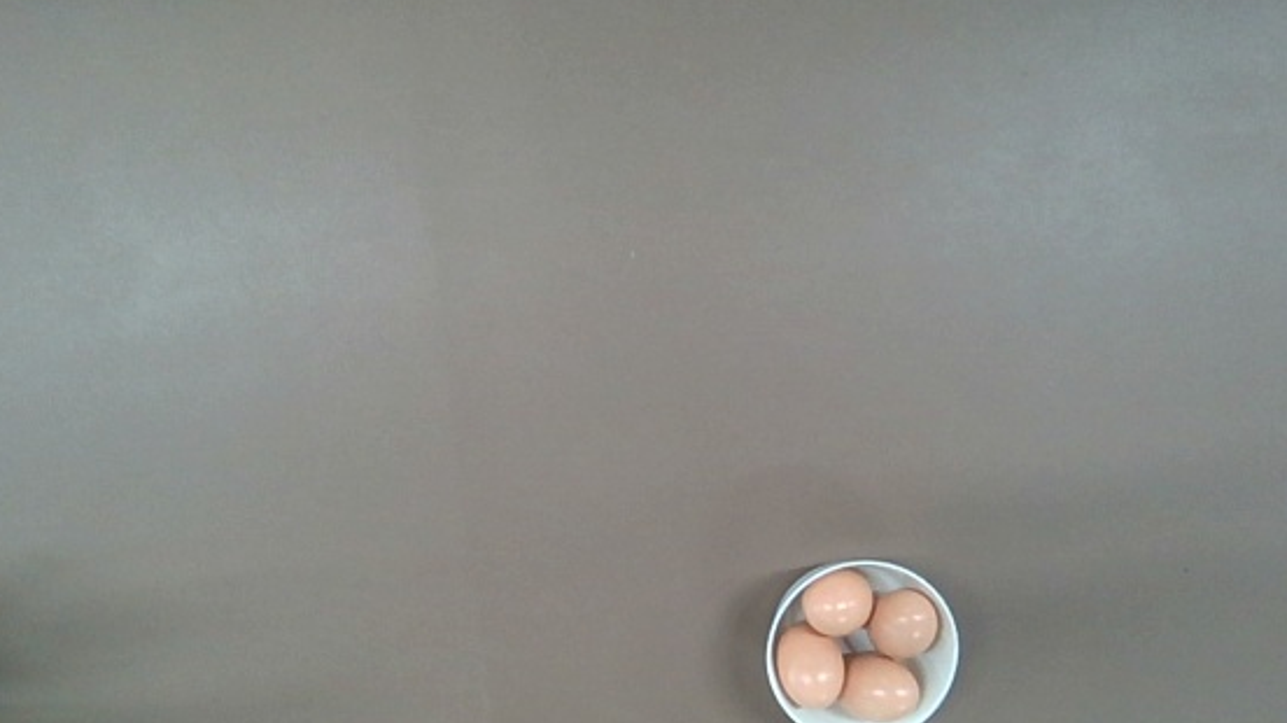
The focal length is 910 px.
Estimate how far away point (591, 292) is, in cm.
56.7
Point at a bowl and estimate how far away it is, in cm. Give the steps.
Pixel: (936, 668)
Opposite edges: (765, 653), (957, 653)
Apparent size = 957 − 765 = 192 px
Real size ≈ 11.6 cm
Depth = focal length × real size ÷ apparent size = 910 × 11.6 ÷ 192 = 55.0 cm
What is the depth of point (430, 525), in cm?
58.6
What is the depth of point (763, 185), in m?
0.56
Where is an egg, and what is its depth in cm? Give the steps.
Pixel: (812, 663)
Opposite edges: (810, 628), (810, 707)
Apparent size = 707 − 628 = 79 px
Real size ≈ 4.7 cm
Depth = focal length × real size ÷ apparent size = 910 × 4.7 ÷ 79 = 54.1 cm
